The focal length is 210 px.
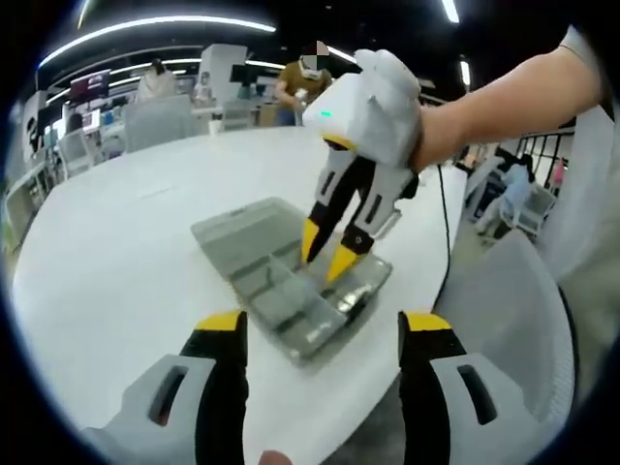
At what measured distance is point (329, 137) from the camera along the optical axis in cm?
12.5

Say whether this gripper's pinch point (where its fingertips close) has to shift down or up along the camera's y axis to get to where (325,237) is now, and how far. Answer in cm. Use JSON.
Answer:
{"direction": "up", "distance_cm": 3.7}

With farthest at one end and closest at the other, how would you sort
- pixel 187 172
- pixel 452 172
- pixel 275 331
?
1. pixel 452 172
2. pixel 187 172
3. pixel 275 331

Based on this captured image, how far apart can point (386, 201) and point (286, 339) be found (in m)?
0.172

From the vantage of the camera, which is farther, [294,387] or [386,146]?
[294,387]

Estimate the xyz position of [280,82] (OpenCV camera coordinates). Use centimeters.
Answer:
(-31.1, -113.5, 133.4)

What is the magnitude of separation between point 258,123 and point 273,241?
12.143ft

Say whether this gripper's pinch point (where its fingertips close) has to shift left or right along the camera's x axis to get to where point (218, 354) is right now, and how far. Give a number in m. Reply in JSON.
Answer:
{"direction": "left", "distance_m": 0.037}

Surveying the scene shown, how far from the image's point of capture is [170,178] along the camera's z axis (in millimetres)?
454

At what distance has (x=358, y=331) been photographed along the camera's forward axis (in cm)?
21.6

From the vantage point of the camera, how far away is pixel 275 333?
199 millimetres

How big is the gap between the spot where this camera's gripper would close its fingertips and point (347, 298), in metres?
0.128

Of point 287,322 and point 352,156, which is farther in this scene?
point 287,322

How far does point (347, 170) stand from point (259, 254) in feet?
0.521

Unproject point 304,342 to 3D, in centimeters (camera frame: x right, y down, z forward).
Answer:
(-1.6, 12.7, 19.6)

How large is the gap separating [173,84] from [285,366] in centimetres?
233.4

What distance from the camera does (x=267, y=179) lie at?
1.695ft

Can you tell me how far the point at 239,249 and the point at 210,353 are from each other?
212 mm

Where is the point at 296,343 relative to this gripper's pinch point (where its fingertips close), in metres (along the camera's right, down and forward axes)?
(-0.022, 0.076, 0.069)

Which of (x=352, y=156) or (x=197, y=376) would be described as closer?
(x=197, y=376)

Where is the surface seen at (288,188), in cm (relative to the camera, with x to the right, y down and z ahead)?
(-7.5, -8.9, 48.8)

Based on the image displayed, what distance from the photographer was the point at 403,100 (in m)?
0.094

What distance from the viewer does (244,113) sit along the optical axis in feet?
8.357

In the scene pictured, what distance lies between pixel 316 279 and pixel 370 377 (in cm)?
14.7

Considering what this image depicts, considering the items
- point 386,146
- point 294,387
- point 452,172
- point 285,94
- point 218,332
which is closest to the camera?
point 218,332

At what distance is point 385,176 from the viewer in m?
0.159

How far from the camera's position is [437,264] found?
33.8cm
